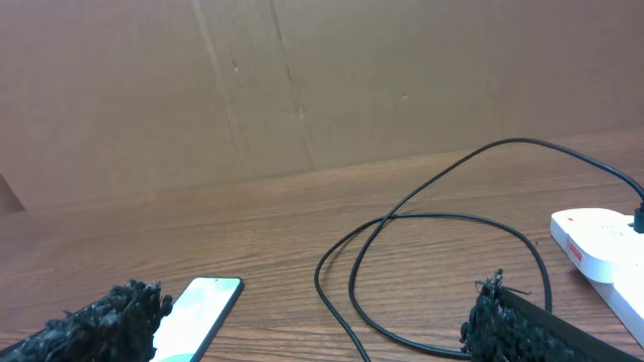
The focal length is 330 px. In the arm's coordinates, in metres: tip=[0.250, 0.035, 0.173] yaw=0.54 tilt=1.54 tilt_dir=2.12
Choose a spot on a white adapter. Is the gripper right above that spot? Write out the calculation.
White adapter: pixel (600, 241)
Going straight down, the gripper lands: below the image
Offset right in the image ~ 0.206 m
Offset up in the image ~ 0.148 m
Image right, in the arm's axes = (cos(yaw), sin(yaw)) = (cos(0.54), sin(0.54)) = (0.858, 0.514)
Image up, in the arm's axes = (-sin(yaw), cos(yaw)) = (-0.514, 0.858)
Move = offset right * image right + offset up * image up = 0.206 * (0.858, 0.514) + 0.148 * (-0.514, 0.858) = (0.101, 0.233) m
Target = tip + move = (0.250, 0.035) + (0.101, 0.233) = (0.351, 0.268) m
Length of the move = sqrt(0.101**2 + 0.233**2) = 0.254 m
Lined up (within 0.02 m)? 0.254 >= 0.02, so no
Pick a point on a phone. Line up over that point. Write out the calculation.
Phone: pixel (204, 303)
Going straight down, the gripper lands: below the image
Offset right in the image ~ -0.176 m
Offset up in the image ~ 0.200 m
Image right, in the arm's axes = (cos(yaw), sin(yaw)) = (cos(0.54), sin(0.54)) = (0.858, 0.514)
Image up, in the arm's axes = (-sin(yaw), cos(yaw)) = (-0.514, 0.858)
Move = offset right * image right + offset up * image up = -0.176 * (0.858, 0.514) + 0.200 * (-0.514, 0.858) = (-0.254, 0.081) m
Target = tip + move = (0.250, 0.035) + (-0.254, 0.081) = (-0.004, 0.116) m
Length of the move = sqrt((-0.254)**2 + 0.081**2) = 0.267 m
Already lined up (within 0.02 m)? 0.267 >= 0.02, so no
